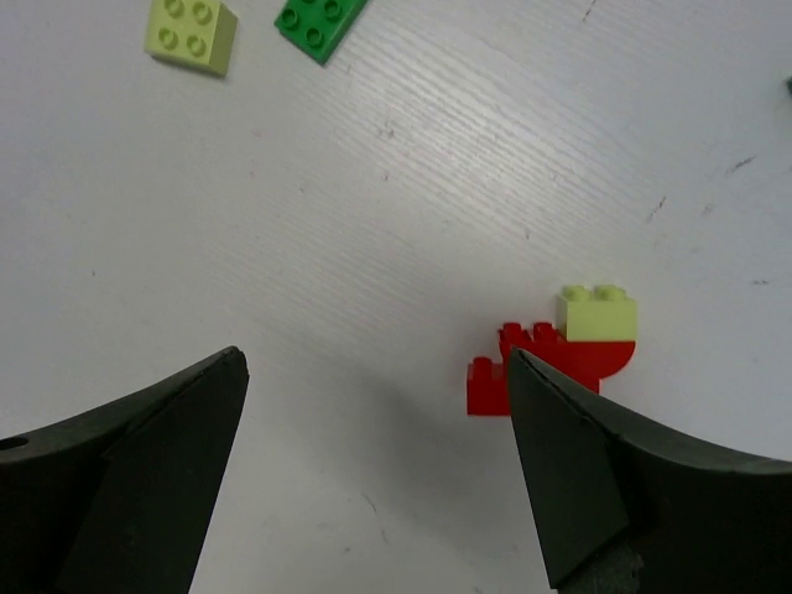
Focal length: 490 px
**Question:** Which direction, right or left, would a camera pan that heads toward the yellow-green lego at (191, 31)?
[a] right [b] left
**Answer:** [b] left

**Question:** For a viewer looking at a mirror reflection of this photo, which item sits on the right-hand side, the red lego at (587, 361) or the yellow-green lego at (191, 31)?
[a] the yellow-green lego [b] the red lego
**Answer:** [a] the yellow-green lego

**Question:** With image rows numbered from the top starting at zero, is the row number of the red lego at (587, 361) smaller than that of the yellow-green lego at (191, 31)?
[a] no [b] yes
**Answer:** [a] no

